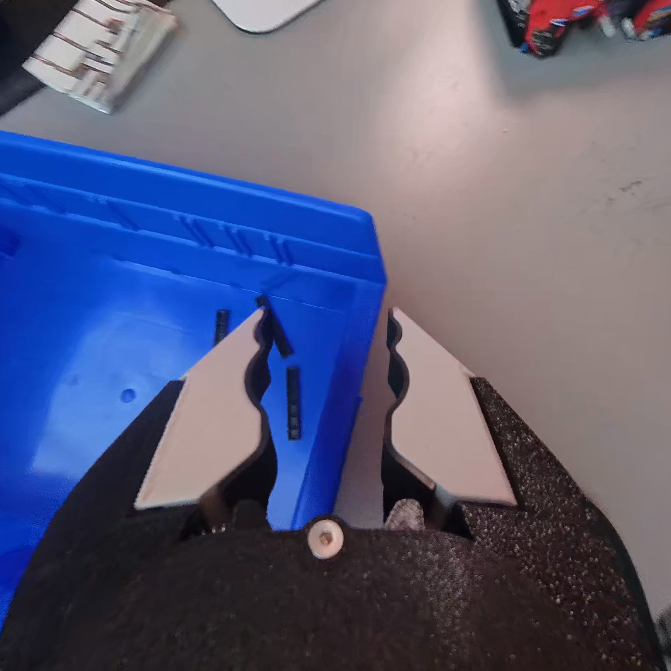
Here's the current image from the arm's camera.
(1) Looking at this photo, what's the depth of the blue plastic bin at column 91, row 333 (centimetres)?
Solution: Its depth is about 21.8 centimeters.
(2) Identify whichever of the surface at column 11, row 31 and the surface at column 194, row 287 lies farther from the camera.
Solution: The surface at column 11, row 31 is the farther one.
(3) I need to know which of the surface at column 7, row 93 and the surface at column 54, row 163 is farther from the camera.
Solution: The surface at column 7, row 93 is further.
(4) What distance is there between the surface at column 194, row 287 and the blue plastic bin at column 91, row 333 (centimetres)?
Solution: About 7.9 centimeters apart.
